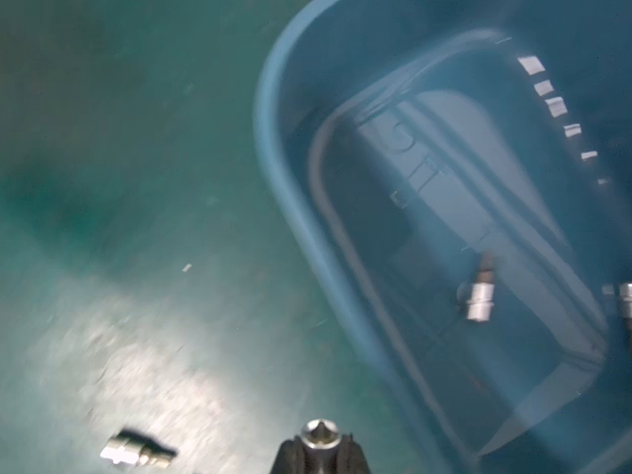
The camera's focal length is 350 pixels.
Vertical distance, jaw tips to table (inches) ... 3.7
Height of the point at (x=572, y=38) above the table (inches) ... 1.4
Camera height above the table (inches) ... 7.6
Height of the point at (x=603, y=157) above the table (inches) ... 0.6
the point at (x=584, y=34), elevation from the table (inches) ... 1.6
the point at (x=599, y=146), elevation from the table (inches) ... 0.6
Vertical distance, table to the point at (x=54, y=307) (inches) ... 0.0
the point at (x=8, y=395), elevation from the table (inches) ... 0.0
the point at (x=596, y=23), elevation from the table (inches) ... 1.8
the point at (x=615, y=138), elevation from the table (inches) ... 1.0
